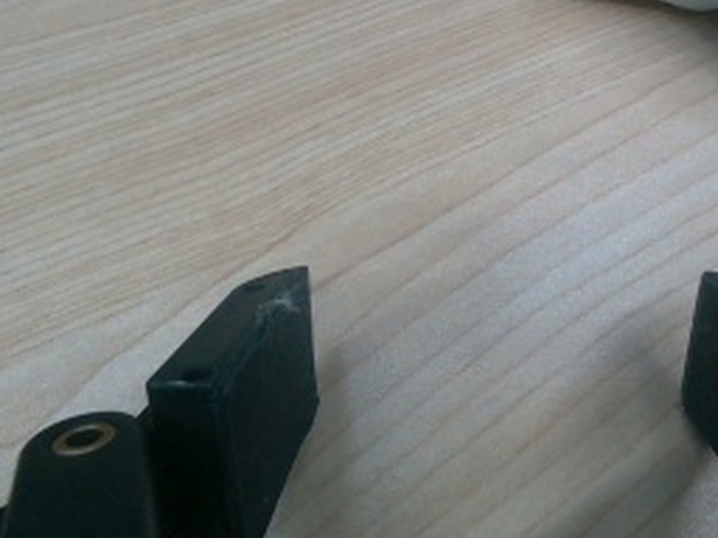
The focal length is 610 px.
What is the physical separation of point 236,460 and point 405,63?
0.107m

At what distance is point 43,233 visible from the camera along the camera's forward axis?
131 mm

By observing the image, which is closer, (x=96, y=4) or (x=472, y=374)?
(x=472, y=374)

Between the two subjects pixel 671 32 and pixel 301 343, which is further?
pixel 671 32

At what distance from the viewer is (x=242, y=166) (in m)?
0.135

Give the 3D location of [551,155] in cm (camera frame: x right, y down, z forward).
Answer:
(4.1, -2.4, 12.7)

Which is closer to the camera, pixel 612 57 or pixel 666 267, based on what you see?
pixel 666 267

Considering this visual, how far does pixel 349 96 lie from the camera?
0.142m

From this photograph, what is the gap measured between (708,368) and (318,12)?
126 millimetres

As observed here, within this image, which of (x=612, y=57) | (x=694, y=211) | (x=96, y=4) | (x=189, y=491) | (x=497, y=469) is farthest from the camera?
(x=96, y=4)

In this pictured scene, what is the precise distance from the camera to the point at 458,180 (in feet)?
0.413

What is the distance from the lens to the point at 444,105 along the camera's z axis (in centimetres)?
13.8

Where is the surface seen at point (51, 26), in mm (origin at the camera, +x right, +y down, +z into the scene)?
(-75, -60, 166)

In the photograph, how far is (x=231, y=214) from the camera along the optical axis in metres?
0.128

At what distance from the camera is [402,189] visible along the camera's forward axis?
0.127 metres

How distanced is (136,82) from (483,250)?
0.092 m

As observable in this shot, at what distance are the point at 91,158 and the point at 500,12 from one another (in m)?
0.101

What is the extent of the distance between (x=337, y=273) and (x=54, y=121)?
0.077 m

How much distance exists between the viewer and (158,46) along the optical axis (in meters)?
0.157

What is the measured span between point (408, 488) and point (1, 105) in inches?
5.00

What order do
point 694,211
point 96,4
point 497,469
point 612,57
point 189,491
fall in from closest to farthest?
point 189,491
point 497,469
point 694,211
point 612,57
point 96,4

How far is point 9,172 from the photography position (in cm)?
14.1

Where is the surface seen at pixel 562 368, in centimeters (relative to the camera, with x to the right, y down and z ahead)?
(3.6, 1.7, 10.2)
